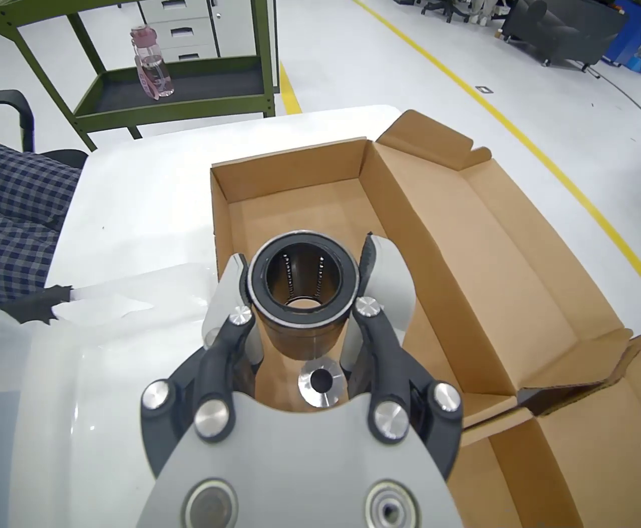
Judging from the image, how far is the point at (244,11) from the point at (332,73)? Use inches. Approx. 27.1 in.
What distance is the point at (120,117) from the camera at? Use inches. Approx. 27.9 in.
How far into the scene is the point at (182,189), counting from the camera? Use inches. Approx. 14.2 in.
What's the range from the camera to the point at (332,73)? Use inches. Approx. 67.0 in.
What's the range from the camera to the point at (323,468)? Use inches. Approx. 1.9 in.
